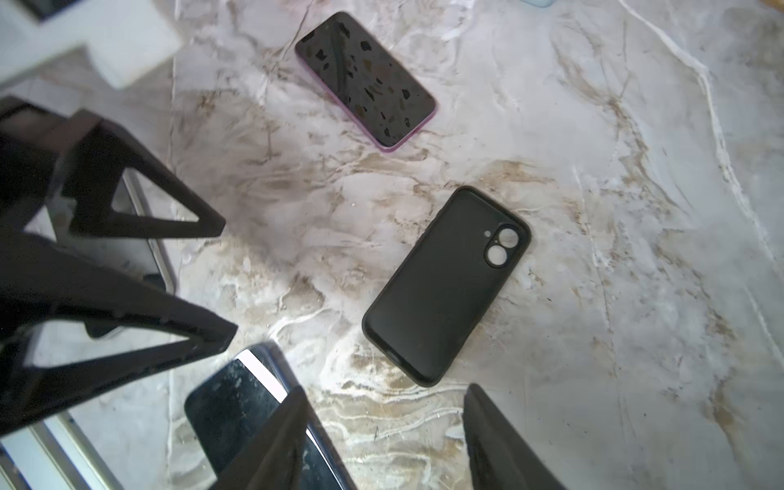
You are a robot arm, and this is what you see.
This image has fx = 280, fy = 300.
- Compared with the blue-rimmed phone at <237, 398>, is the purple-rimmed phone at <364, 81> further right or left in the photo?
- right
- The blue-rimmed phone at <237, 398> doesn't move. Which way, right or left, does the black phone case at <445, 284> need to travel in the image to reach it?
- left
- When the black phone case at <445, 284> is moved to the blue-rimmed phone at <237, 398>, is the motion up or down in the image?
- down
